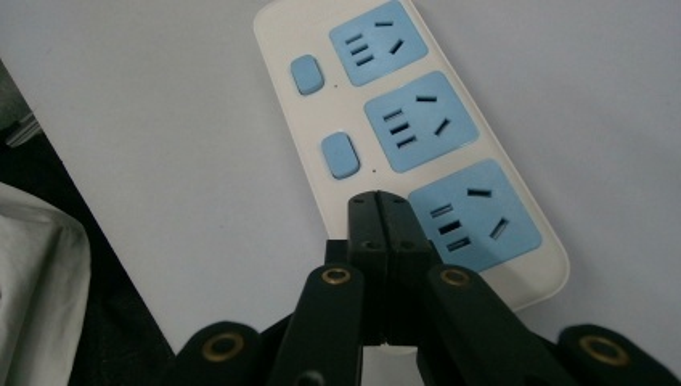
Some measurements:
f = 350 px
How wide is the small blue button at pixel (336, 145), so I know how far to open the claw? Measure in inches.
0.4 inches

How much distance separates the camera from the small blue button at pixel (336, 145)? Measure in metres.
0.137 metres

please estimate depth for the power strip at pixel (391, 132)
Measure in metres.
0.134 metres

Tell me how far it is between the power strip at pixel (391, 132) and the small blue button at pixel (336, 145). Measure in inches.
0.9 inches

